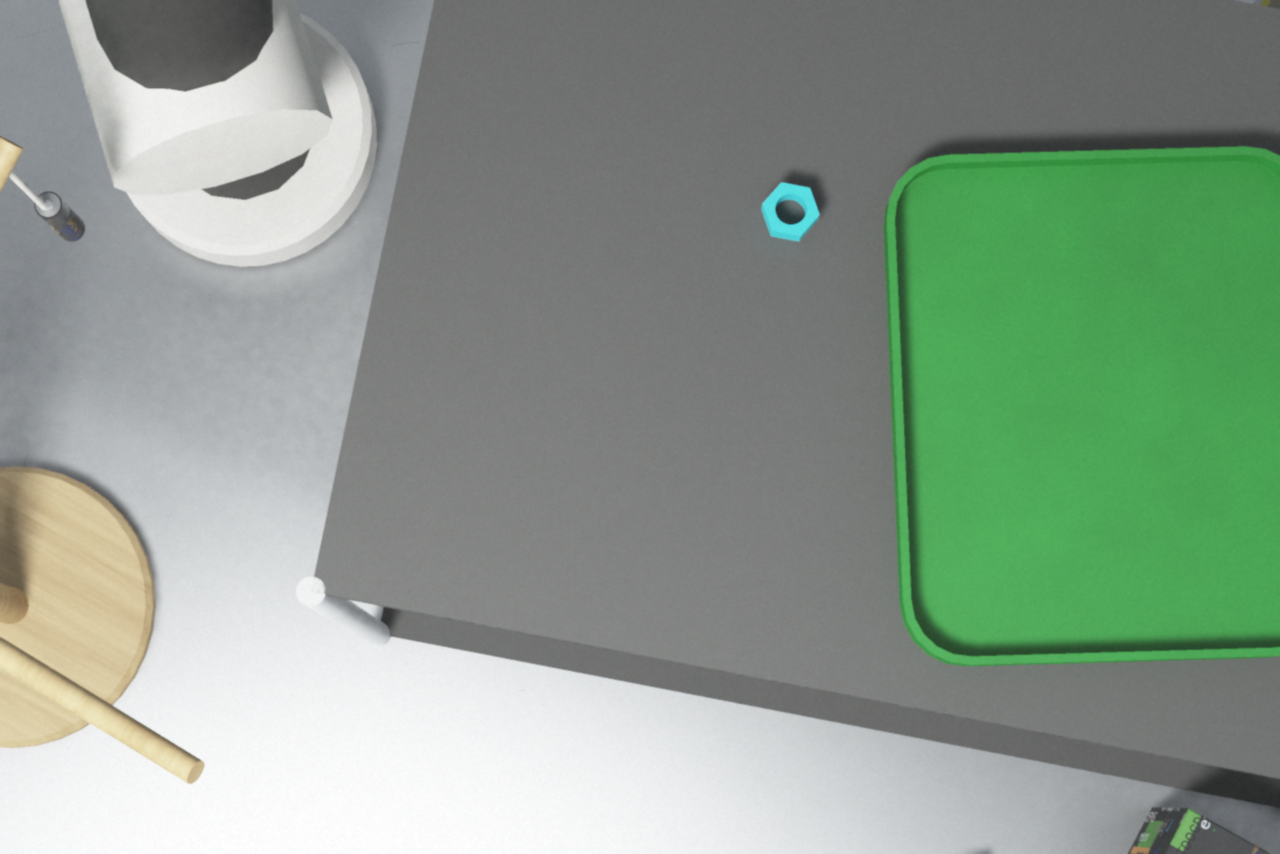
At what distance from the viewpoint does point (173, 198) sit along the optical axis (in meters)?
1.282

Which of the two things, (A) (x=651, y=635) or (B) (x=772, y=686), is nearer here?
(A) (x=651, y=635)

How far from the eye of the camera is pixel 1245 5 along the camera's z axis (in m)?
1.045

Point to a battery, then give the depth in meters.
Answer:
[61,217], 1.017 meters

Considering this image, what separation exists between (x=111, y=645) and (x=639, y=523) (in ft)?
1.204

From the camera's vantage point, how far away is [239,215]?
128.1cm

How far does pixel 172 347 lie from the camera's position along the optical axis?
1308mm

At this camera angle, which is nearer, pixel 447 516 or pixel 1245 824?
pixel 447 516

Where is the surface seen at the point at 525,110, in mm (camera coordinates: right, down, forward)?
(-45, -124, 1038)

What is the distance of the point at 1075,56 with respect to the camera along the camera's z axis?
1042mm

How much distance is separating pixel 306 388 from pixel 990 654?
1.422ft

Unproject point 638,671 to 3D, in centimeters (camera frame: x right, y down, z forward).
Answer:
(-0.1, 11.7, 127.8)

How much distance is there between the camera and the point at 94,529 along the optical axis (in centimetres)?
128.1

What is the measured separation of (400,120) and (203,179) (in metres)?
0.180

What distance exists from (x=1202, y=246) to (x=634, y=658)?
14.94 inches

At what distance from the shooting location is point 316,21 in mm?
1330

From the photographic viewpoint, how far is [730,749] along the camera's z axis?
128.2 cm
